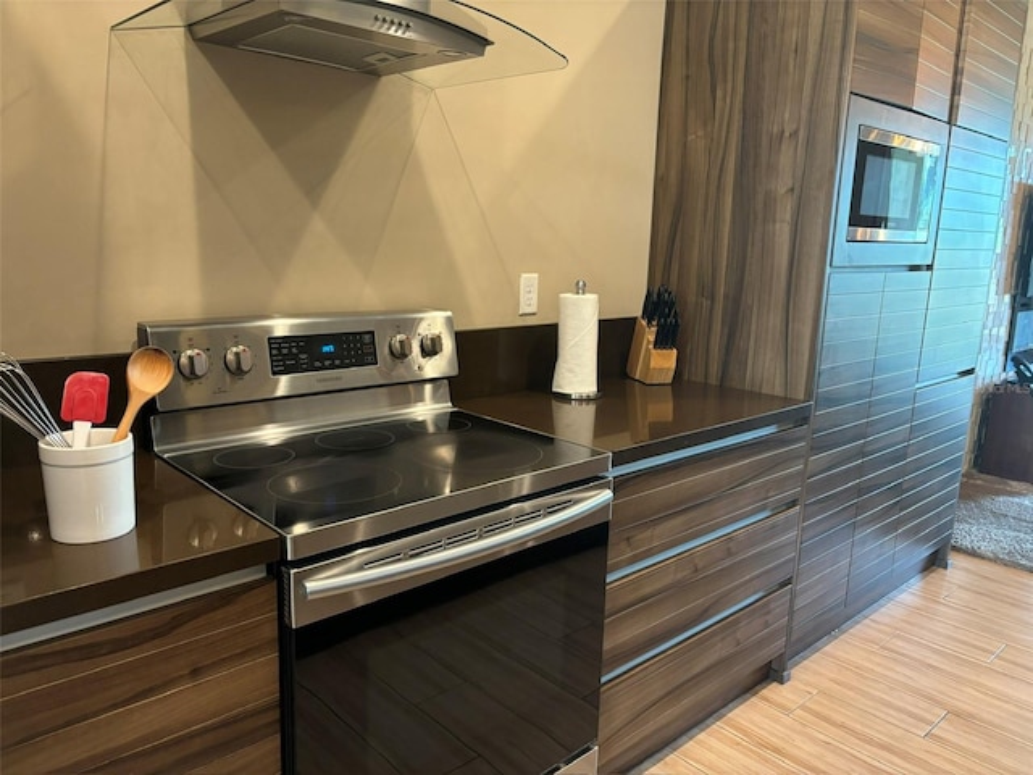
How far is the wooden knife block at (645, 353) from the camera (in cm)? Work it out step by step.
Edges: (644, 320), (644, 384)
Physical size across the line of sight ≈ 18.8 cm
Size in the image = 384 - 320 = 64 px
Focal length ≈ 780 px
Distance = focal length * physical size / size in the image = 780 * 18.8 / 64 = 229.1 cm
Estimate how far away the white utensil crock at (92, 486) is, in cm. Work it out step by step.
Edges: (94, 428), (94, 543)
Physical size across the line of sight ≈ 14.8 cm
Size in the image = 543 - 428 = 115 px
Distance = focal length * physical size / size in the image = 780 * 14.8 / 115 = 100.4 cm
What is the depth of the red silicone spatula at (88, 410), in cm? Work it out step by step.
Edges: (87, 371), (80, 448)
Physical size across the line of sight ≈ 10.7 cm
Size in the image = sqrt((87 - 80)^2 + (448 - 371)^2) = 77 px
Distance = focal length * physical size / size in the image = 780 * 10.7 / 77 = 108.4 cm
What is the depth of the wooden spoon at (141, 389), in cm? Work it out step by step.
Edges: (143, 346), (124, 440)
Physical size across the line of sight ≈ 14.1 cm
Size in the image = sqrt((143 - 124)^2 + (440 - 346)^2) = 96 px
Distance = focal length * physical size / size in the image = 780 * 14.1 / 96 = 114.6 cm
